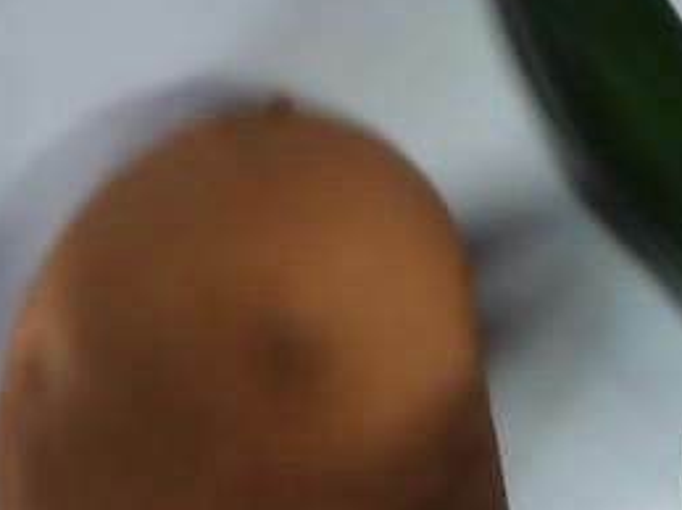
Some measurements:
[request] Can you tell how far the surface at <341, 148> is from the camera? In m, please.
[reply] It's about 0.159 m away.
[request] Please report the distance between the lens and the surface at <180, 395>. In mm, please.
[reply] Estimated at 138 mm.
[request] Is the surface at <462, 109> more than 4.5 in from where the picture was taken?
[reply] Yes.
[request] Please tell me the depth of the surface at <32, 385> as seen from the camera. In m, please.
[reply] 0.147 m or so.
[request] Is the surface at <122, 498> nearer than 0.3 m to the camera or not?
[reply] Yes.
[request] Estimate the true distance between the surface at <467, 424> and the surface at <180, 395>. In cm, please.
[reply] The distance is about 3.8 cm.
